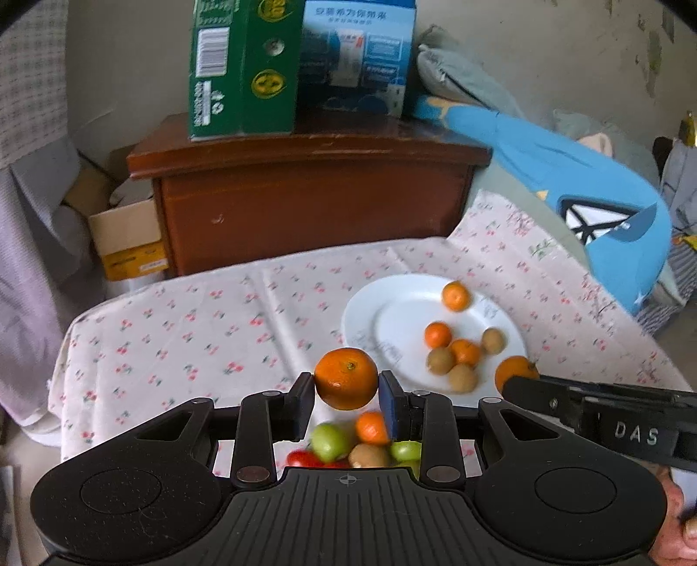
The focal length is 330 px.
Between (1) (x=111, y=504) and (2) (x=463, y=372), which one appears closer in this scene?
(1) (x=111, y=504)

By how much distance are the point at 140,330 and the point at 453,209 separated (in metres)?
0.48

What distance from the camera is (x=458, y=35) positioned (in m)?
0.64

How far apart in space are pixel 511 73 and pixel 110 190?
1158mm

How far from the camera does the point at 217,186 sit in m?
0.33

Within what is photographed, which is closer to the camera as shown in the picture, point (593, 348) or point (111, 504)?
point (111, 504)

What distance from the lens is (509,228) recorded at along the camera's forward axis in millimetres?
431

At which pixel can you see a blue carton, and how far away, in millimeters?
(357, 57), 473 millimeters

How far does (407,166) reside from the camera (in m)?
0.42

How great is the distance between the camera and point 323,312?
1.185 feet

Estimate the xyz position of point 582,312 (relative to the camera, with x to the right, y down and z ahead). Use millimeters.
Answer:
(302, 16, 344)

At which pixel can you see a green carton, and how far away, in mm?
(240, 65), 250 mm

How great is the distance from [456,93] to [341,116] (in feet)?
0.69

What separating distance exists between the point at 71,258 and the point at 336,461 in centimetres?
49.5

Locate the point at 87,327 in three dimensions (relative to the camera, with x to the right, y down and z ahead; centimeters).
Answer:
(-30.9, 3.2, 29.2)

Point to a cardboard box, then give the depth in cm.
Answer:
(126,240), 42.5 cm

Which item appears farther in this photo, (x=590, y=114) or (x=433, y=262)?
(x=590, y=114)

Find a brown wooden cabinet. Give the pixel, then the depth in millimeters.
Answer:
[305, 192], 385 millimeters

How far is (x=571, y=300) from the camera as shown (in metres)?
0.36

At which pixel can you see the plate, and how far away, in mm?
(384, 305), 372 mm

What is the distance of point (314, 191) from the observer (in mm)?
388

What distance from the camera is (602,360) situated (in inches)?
12.63
